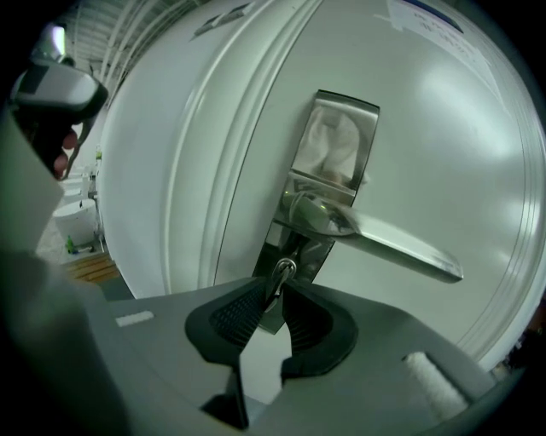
pixel column 200, row 273 or the steel lock plate at column 337, row 146 farther away:
Pixel column 200, row 273.
measured distance the lever handle at column 384, row 239 to the steel lock plate at column 337, row 146:
9.9 cm.
deeper object, the lever handle at column 384, row 239 vs pixel column 307, row 275:
Pixel column 307, row 275.
more distant: pixel column 170, row 215 or pixel column 164, row 195:
Pixel column 164, row 195.
depth of pixel column 205, row 187:
15.2 cm.
dist pixel column 164, row 195 to pixel column 170, row 215:
6.5 cm.
more distant: pixel column 333, row 125 or pixel column 175, row 261:
Pixel column 175, row 261.
